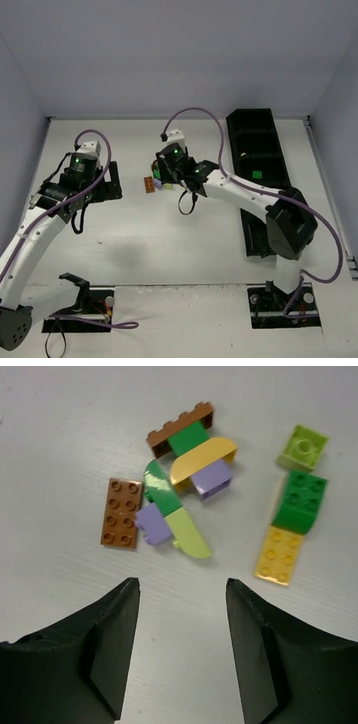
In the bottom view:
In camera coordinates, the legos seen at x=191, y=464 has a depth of 9.7 inches.
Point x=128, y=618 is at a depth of 5.0 inches.
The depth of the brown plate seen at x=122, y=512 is 10.6 inches.
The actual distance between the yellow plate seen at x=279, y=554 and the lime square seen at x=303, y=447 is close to 3.8 inches.
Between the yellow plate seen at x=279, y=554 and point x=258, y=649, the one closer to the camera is point x=258, y=649.
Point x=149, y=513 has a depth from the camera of 9.7 inches.
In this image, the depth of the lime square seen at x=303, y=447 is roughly 10.0 inches.
